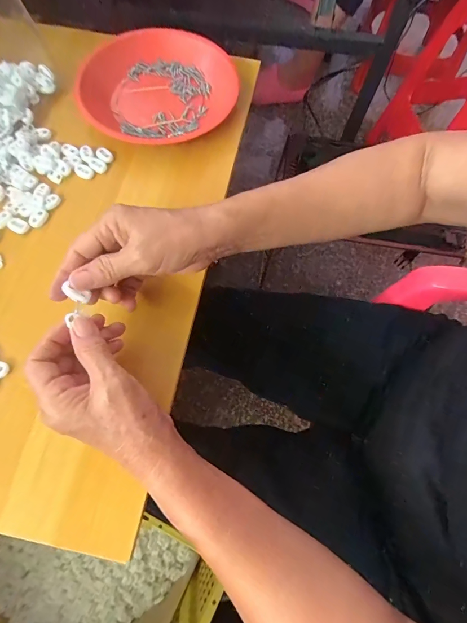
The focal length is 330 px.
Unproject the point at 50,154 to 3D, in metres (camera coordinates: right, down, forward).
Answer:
(-0.209, -0.179, 0.377)

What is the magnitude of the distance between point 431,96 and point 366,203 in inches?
42.18

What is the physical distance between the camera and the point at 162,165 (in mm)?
431

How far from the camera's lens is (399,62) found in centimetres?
98.5

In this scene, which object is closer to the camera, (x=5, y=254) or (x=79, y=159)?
(x=5, y=254)

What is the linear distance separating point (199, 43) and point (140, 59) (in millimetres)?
83

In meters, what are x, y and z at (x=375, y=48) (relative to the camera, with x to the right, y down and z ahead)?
(0.255, -0.474, 0.594)

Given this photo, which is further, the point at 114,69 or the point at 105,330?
the point at 114,69

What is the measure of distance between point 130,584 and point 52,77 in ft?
2.720

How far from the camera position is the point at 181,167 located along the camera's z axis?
432 millimetres

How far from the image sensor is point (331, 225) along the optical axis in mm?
321

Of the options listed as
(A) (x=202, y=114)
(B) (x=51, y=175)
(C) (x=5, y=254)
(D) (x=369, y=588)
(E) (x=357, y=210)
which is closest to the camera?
(D) (x=369, y=588)

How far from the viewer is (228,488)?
0.850 ft

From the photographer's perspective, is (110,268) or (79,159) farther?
(79,159)

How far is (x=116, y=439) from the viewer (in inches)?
9.25

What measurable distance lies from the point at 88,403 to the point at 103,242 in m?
0.127

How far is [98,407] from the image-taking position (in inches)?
9.13

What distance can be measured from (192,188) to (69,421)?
1.074 feet

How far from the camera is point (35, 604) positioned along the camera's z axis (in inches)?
23.31

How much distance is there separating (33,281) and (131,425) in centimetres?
20.4

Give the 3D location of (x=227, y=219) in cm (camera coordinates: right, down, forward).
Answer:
(-0.5, -7.5, 26.9)

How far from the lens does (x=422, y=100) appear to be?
1063 mm

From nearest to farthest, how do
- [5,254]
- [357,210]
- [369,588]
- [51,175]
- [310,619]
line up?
1. [310,619]
2. [369,588]
3. [357,210]
4. [5,254]
5. [51,175]
